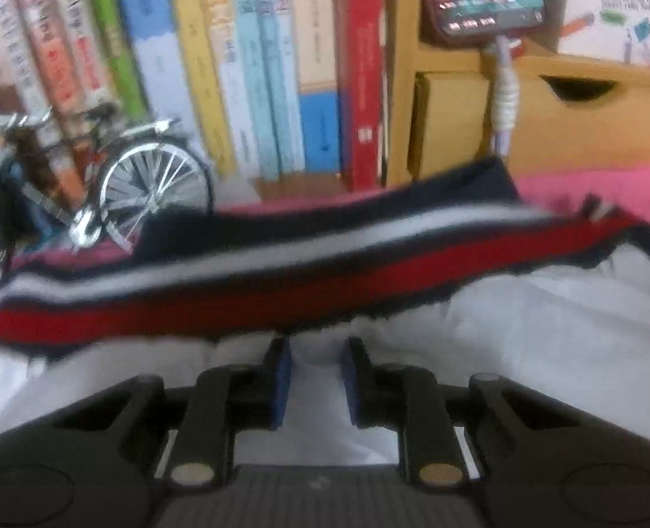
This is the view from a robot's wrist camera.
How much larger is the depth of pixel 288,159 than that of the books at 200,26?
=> 0.063 metres
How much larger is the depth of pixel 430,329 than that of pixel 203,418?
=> 0.072 metres
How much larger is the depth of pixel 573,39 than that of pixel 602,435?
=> 0.133 metres
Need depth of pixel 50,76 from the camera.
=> 0.174 metres
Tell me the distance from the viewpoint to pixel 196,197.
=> 0.221 metres
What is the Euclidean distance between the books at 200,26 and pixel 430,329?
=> 0.188 metres
